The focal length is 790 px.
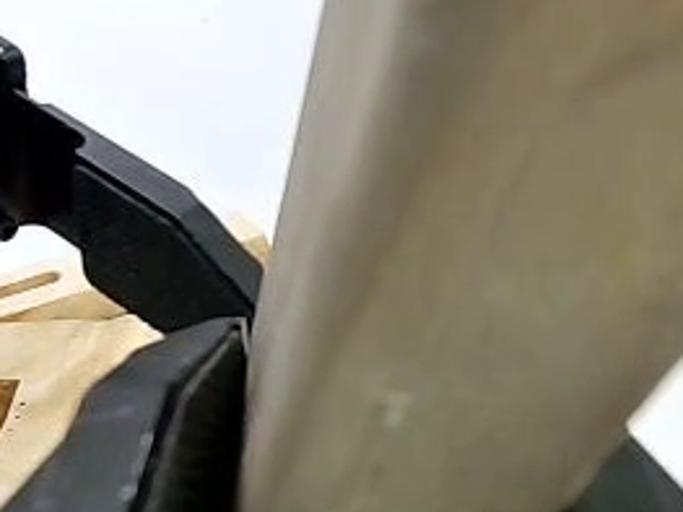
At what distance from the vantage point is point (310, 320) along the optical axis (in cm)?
5.5

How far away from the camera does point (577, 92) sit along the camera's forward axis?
1.71 inches

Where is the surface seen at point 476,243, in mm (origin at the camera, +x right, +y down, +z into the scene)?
(9, -1, 50)

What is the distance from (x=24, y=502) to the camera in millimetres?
64

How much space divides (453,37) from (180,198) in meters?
0.11

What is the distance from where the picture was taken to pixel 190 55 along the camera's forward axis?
20.56 inches

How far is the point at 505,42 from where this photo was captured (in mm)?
42

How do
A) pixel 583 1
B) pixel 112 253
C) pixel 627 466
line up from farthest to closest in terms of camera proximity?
pixel 112 253
pixel 627 466
pixel 583 1

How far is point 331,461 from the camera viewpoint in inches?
2.39

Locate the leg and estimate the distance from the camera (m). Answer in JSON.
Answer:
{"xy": [546, 219], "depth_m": 0.048}

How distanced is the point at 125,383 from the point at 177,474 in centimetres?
1.2

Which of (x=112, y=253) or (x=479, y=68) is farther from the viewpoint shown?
(x=112, y=253)

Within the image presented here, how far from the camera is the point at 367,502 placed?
0.06 metres

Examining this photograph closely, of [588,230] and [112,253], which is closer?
[588,230]

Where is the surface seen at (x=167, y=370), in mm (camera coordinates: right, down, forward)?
(-17, 11, 77)

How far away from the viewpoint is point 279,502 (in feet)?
0.21

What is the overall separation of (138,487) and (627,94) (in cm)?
4.7
